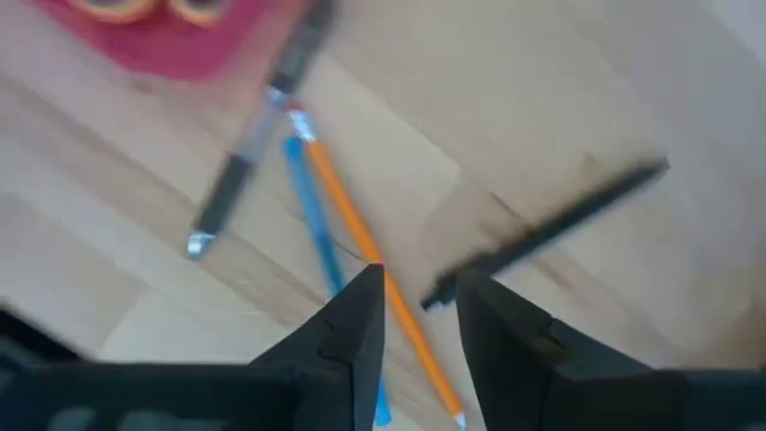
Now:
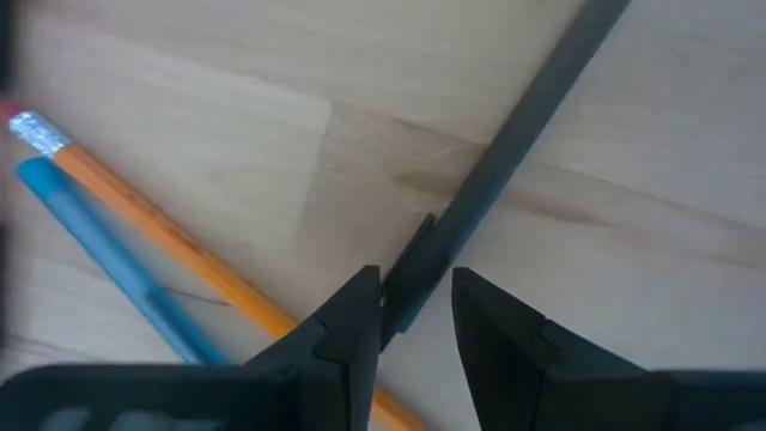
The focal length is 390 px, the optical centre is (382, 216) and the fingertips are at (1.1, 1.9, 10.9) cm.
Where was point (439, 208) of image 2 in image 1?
[492, 249]
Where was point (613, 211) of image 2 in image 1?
[578, 285]
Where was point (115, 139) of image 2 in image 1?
[339, 143]
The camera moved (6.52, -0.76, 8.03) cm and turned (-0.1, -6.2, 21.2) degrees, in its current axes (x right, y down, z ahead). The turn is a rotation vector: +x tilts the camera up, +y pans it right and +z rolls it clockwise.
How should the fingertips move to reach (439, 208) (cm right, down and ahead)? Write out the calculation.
In image 1: (492, 249)
Lens distortion: small
Corrected for the turn = (492, 249) rotated by (0.1, 6.2, -21.2) degrees = (543, 198)
Parallax in x = 543 - 439 = 104 px
Pixels from centre = 543 - 382 = 161 px
Depth = (focal length * move right - pixels from centre * move ahead) / parallax = (390 * 6.52 - 161 * 8.03) / 104 = (2542.8 - 1292.83) / 104 = 1249.97 / 104 = 12.0 cm
Right of the camera = (x - centre x) * depth / focal length = (439 - 382) * 12.0 / 390 = 1.8 cm
Down from the camera = (y - centre y) * depth / focal length = (208 - 216) * 12.0 / 390 = -0.2 cm
Offset = (right, down, depth) - fingertips = (1.8, -0.2, 12.0) - (1.1, 1.9, 10.9) = (0.7, -2.1, 1.1) cm
Would the fingertips close on that exact spot? no
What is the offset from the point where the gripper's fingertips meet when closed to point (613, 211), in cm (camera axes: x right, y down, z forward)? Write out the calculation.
In image 1: (578, 285)
Lens distortion: small
Corrected for the turn = (578, 285) rotated by (0.1, 6.2, -21.2) degrees = (646, 200)
Parallax in x = 646 - 613 = 33 px
Pixels from centre = 646 - 382 = 264 px
Depth = (focal length * move right - pixels from centre * move ahead) / parallax = (390 * 6.52 - 264 * 8.03) / 33 = (2542.8 - 2119.92) / 33 = 422.88 / 33 = 12.8 cm
Right of the camera = (x - centre x) * depth / focal length = (613 - 382) * 12.8 / 390 = 7.6 cm
Down from the camera = (y - centre y) * depth / focal length = (211 - 216) * 12.8 / 390 = -0.2 cm
Offset = (right, down, depth) - fingertips = (7.6, -0.2, 12.8) - (1.1, 1.9, 10.9) = (6.5, -2.1, 1.9) cm
Would the fingertips close on that exact spot? no
